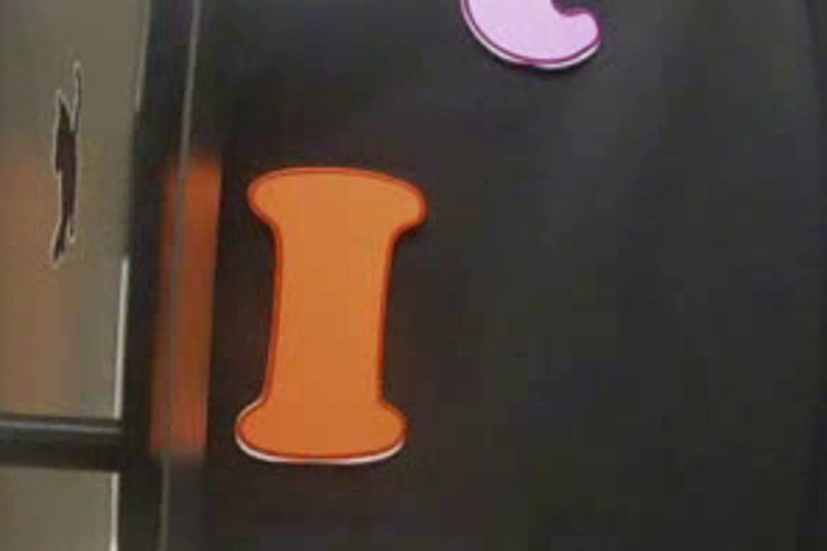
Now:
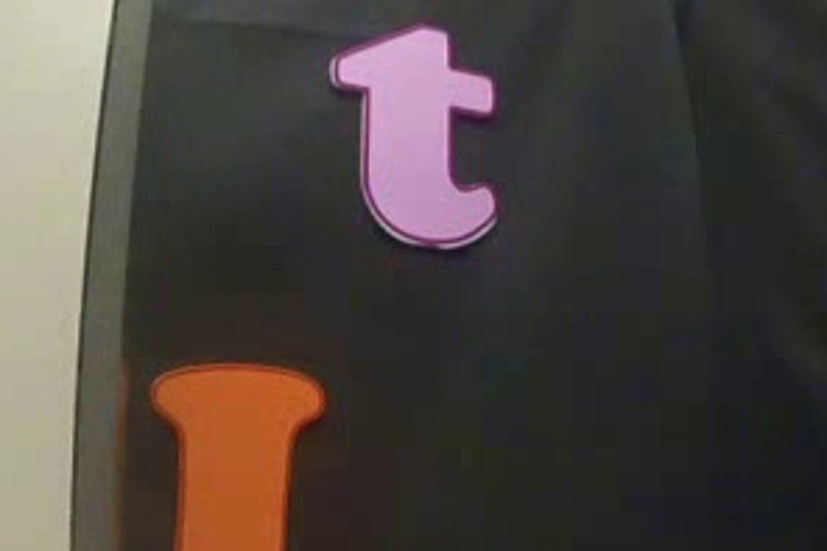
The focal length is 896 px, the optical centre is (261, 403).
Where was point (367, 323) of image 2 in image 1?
[468, 135]
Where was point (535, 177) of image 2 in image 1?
[637, 9]
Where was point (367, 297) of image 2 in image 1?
[468, 111]
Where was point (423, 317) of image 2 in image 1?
[525, 134]
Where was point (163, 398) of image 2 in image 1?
[260, 199]
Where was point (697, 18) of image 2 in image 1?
out of view
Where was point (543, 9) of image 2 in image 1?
out of view
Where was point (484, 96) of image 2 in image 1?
out of view
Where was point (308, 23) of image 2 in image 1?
out of view
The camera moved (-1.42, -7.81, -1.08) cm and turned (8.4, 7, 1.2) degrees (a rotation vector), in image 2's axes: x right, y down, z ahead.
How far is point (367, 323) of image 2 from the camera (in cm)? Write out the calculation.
Same point in image 1: (468, 135)
Lens distortion: too large to triangulate
Depth ≈ 91.5 cm
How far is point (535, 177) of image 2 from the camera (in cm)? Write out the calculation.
Same point in image 1: (637, 9)
Lens distortion: too large to triangulate
Depth ≈ 96.9 cm
